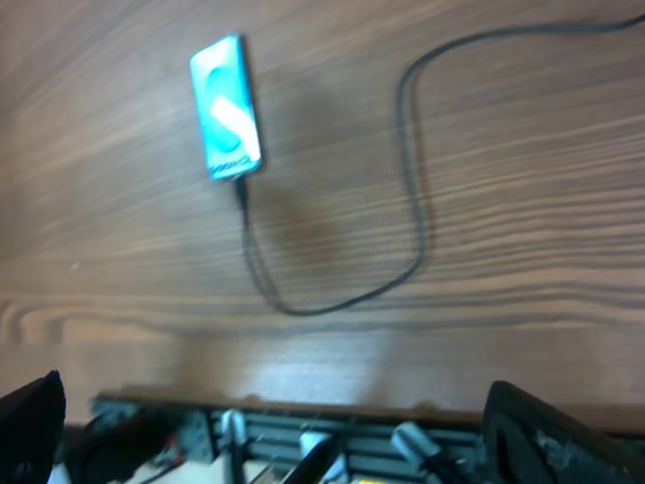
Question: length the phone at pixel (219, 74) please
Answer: 14.6 cm

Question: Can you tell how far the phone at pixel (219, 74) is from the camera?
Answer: 47.3 cm

